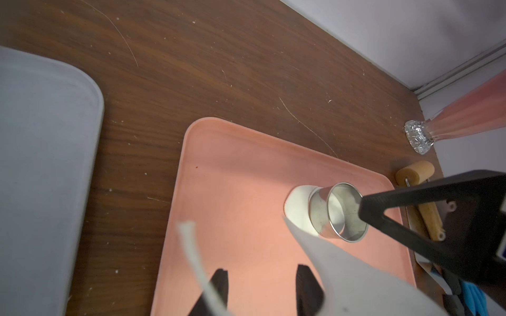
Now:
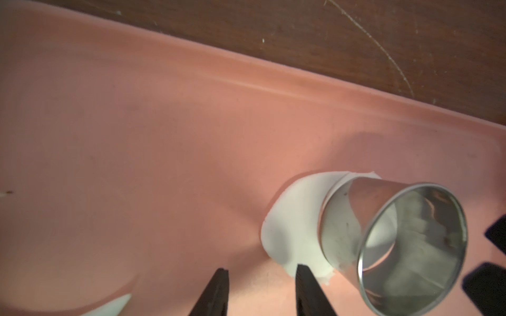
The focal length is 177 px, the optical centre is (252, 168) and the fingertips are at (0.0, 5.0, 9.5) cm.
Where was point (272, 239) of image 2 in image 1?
[288, 212]
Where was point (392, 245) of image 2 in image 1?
[344, 224]
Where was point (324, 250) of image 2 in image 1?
[312, 222]
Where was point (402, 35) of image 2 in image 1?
[328, 135]
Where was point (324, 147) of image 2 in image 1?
[304, 175]
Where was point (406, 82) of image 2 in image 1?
[334, 152]
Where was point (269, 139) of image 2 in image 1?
[283, 169]
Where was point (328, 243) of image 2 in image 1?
[313, 217]
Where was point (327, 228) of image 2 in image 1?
[312, 209]
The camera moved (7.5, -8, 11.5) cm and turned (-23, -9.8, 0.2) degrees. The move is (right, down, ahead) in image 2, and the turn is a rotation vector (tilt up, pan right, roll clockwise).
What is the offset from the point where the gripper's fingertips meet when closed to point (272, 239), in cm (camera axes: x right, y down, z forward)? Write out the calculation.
Same point in image 1: (288, 212)
Lens distortion: small
Corrected for the turn = (288, 212) rotated by (23, 9.8, -0.2) degrees = (320, 140)
Disparity in y = 140 - 239 = -99 px
Pixels from centre = 140 - 168 = -28 px
Depth = (focal length * move down - pixels from centre * move ahead) / disparity = (177 * (-8) - (-28) * 11.5) / (-99) = (-1416 - (-322)) / (-99) = -1094 / (-99) = 11.1 cm
Right of the camera: about 1.2 cm
Down from the camera: about 4.2 cm
From the fingertips = (right, down, depth) - fingertips = (1.2, 4.2, 11.1) - (0.0, 5.0, 9.5) = (1.2, -0.8, 1.6) cm
Between the fingers? no
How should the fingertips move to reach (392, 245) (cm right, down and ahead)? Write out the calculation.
Same point in image 1: (344, 224)
Lens distortion: small
Corrected for the turn = (344, 224) rotated by (23, 9.8, -0.2) degrees = (381, 153)
Disparity in y = 153 - 245 = -92 px
Pixels from centre = 153 - 168 = -15 px
Depth = (focal length * move down - pixels from centre * move ahead) / disparity = (177 * (-8) - (-15) * 11.5) / (-92) = (-1416 - (-172.5)) / (-92) = -1243.5 / (-92) = 13.5 cm
Right of the camera: about 10.6 cm
Down from the camera: about 5.5 cm
From the fingertips = (right, down, depth) - fingertips = (10.6, 5.5, 13.5) - (0.0, 5.0, 9.5) = (10.6, 0.5, 4.0) cm
Between the fingers? no
